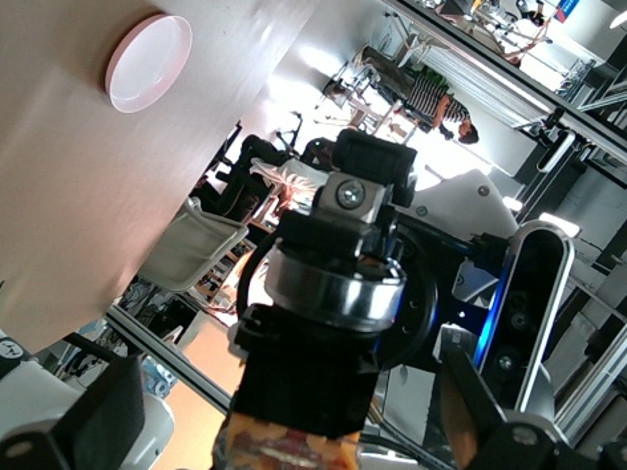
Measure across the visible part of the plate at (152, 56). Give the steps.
Actual span ≈ 18.0 cm
Edges: (110, 99), (186, 22)
Span in the image = √((186 - 110)² + (99 - 22)²) = 108 px
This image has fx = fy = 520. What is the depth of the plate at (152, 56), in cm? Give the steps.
Distance = focal length · actual span / span in the image = 520 · 18.0 / 108 = 86.7 cm
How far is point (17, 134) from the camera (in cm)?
70.0
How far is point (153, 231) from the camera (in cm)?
142.5
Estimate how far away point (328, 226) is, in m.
0.220
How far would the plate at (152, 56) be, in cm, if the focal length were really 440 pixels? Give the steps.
Distance = focal length · actual span / span in the image = 440 · 18.0 / 108 = 73.3 cm
